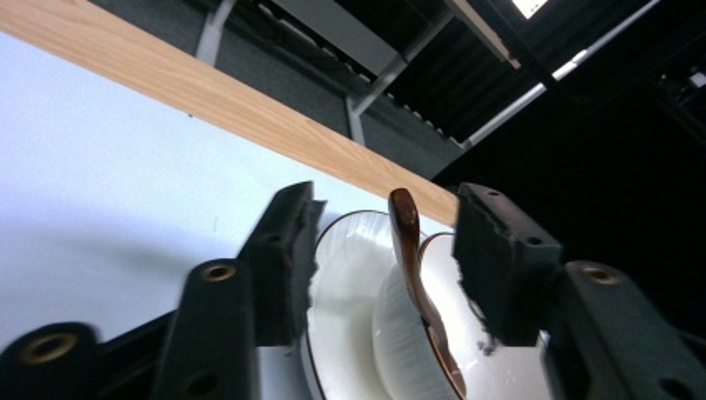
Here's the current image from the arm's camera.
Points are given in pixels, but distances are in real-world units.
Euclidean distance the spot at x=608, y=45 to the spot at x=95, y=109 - 1.52 metres
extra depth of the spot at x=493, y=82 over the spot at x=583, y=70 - 1.06 metres
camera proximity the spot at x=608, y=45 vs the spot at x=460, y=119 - The spot at x=608, y=45
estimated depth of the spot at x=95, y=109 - 0.19 metres
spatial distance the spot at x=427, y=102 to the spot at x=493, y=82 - 0.44 metres
